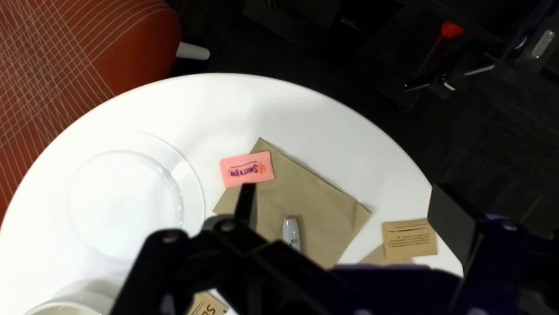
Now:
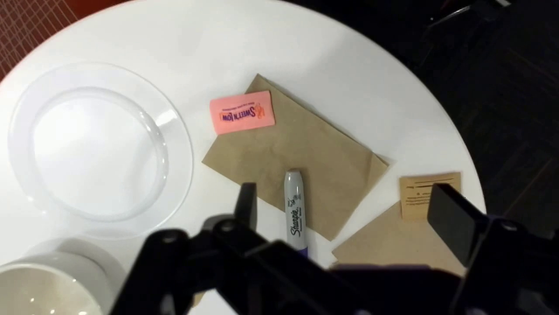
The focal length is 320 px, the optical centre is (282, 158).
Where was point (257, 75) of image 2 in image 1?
[259, 138]
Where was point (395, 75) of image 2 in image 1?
[373, 137]
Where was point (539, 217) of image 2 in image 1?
hidden
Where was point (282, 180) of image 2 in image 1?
[281, 226]
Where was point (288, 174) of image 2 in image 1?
[286, 221]
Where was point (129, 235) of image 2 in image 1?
hidden
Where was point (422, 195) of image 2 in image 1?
[402, 238]
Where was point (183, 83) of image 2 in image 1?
[197, 146]
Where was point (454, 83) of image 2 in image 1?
[443, 124]
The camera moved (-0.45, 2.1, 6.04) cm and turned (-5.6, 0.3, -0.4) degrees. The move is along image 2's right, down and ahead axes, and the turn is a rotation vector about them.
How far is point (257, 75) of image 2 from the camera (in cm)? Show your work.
In image 1: (259, 138)
Lens distortion: small
Corrected for the turn = (259, 138) rotated by (5.6, -0.3, 0.4) degrees = (257, 106)
Parallax in y = 106 − 75 = 31 px
Pixels from centre = 106 − 158 = -52 px
Depth = (focal length × move down − pixels from centre × move ahead) ÷ parallax = (320 × 2.1 − (-52) × 6.04) ÷ 31 = (672 − (-314.08)) ÷ 31 = 986.08 ÷ 31 = 31.8 cm
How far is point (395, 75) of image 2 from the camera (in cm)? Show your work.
In image 1: (373, 137)
Lens distortion: small
Corrected for the turn = (373, 137) rotated by (5.6, -0.3, 0.4) degrees = (372, 106)
Parallax in y = 106 − 75 = 31 px
Pixels from centre = 106 − 158 = -52 px
Depth = (focal length × move down − pixels from centre × move ahead) ÷ parallax = (320 × 2.1 − (-52) × 6.04) ÷ 31 = (672 − (-314.08)) ÷ 31 = 986.08 ÷ 31 = 31.8 cm
